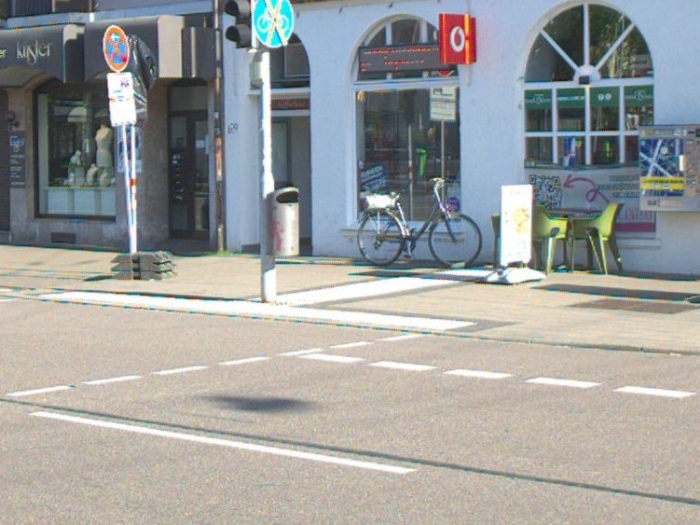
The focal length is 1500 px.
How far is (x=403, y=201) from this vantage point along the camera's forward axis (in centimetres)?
2080

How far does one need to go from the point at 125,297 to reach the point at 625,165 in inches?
278

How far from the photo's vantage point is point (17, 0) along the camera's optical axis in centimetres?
2721

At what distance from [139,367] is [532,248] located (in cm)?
1063

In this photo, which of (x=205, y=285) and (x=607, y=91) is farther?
(x=607, y=91)

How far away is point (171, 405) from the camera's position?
9.32 m

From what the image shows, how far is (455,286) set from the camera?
55.8 ft

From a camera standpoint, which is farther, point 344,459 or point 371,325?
point 371,325

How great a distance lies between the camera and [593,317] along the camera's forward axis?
46.0 ft

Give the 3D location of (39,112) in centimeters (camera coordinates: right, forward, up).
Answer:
(-573, 2743, 263)

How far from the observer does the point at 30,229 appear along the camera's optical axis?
2746 centimetres

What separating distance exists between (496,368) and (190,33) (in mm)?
13657

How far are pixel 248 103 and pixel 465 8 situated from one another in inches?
184

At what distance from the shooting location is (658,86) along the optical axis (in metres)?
19.4

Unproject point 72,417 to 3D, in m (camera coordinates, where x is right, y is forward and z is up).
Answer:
(-1.65, 8.93, -0.87)

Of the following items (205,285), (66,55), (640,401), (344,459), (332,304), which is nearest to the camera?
(344,459)

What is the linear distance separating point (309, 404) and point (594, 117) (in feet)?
38.0

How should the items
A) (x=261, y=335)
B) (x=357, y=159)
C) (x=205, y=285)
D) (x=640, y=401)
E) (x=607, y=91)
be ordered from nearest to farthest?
(x=640, y=401) → (x=261, y=335) → (x=205, y=285) → (x=607, y=91) → (x=357, y=159)

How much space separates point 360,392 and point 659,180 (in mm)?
10136

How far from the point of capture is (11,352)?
38.9ft

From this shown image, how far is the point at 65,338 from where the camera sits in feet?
42.0

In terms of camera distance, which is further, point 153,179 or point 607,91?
point 153,179

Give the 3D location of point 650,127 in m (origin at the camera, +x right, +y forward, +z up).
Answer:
(3.74, 19.00, 1.62)
